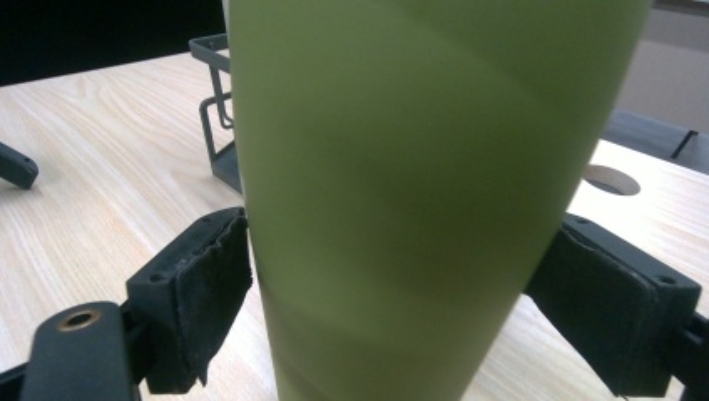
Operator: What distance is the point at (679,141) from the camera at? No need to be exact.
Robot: 74 inches
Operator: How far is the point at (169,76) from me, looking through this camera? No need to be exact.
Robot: 18 inches
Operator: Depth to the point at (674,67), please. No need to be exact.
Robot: 48 inches
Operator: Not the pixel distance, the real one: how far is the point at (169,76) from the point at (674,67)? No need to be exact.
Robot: 61 inches
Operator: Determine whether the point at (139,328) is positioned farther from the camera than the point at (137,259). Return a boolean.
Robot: false
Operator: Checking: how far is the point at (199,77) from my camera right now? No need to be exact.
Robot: 18 inches
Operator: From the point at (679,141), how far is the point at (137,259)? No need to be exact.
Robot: 98 inches
